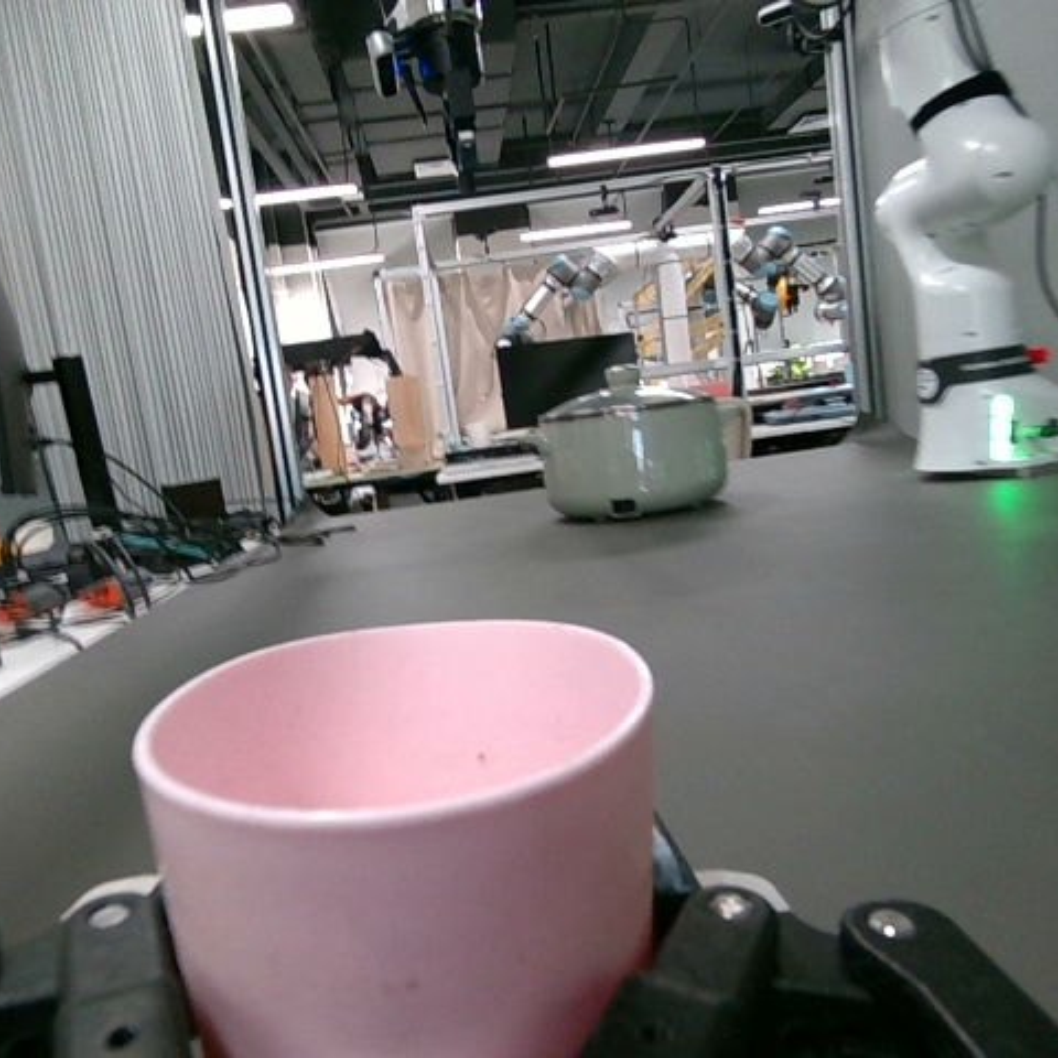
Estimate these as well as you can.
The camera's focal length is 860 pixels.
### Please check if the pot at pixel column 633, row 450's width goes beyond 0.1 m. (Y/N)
Y

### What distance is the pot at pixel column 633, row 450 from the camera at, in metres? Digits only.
1.055

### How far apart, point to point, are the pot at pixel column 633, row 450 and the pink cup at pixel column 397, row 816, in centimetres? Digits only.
99.4

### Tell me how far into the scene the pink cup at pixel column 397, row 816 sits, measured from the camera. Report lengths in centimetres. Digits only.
8.5

